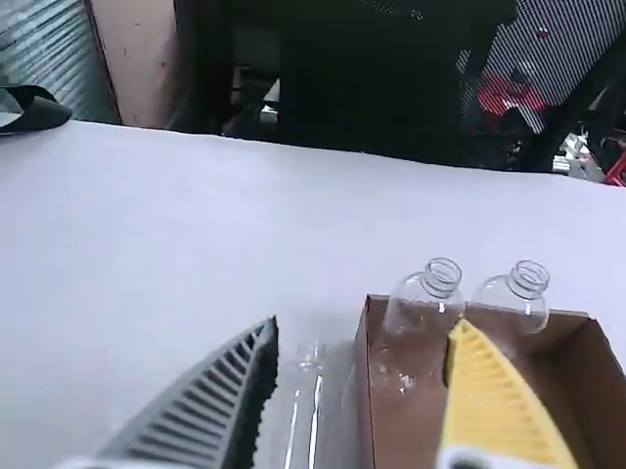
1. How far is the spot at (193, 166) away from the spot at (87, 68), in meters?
~0.641 meters.
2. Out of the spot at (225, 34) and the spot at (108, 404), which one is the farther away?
The spot at (225, 34).
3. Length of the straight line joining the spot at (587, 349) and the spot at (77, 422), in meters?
~0.318 meters.
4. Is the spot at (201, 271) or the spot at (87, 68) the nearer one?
The spot at (201, 271).
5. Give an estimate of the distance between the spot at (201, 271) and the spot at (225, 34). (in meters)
~1.564 meters.
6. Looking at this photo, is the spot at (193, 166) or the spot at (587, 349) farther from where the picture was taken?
The spot at (193, 166).
